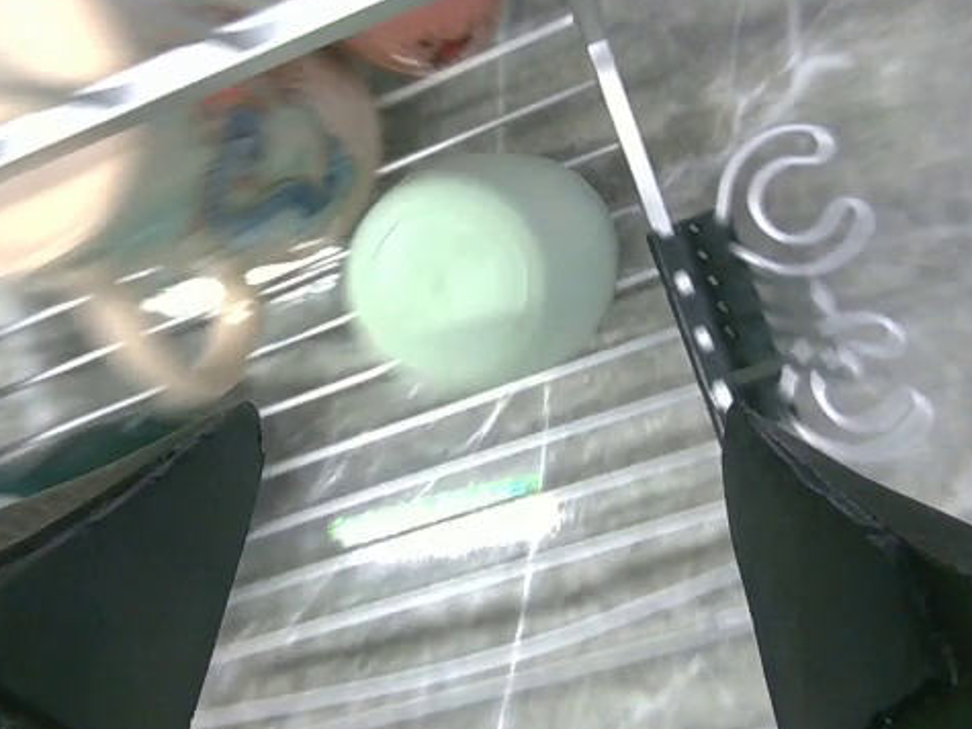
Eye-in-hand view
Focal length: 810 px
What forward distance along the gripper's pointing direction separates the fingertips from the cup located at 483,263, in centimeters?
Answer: 6
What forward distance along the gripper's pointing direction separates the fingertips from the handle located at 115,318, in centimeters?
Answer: 6
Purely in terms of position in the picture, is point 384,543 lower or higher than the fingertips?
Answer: lower
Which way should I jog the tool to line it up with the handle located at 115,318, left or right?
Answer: left
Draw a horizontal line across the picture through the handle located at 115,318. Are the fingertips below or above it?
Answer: below
